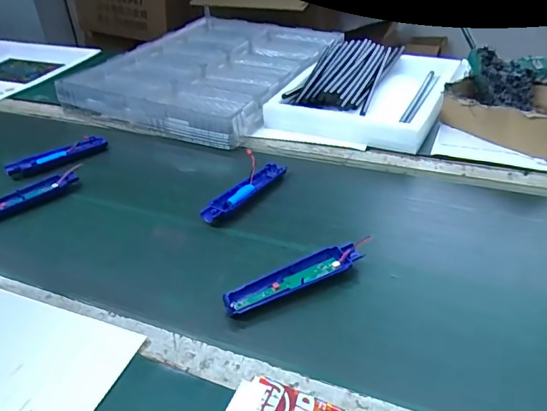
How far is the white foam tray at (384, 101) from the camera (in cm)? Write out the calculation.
Edges: (263, 128), (469, 66)
Real size ≈ 43.4 cm
Size in the image = √((469 - 263)² + (128 - 66)²) = 215 px
Focal length ≈ 470 px
Distance = focal length · real size / size in the image = 470 · 43.4 / 215 = 94.9 cm
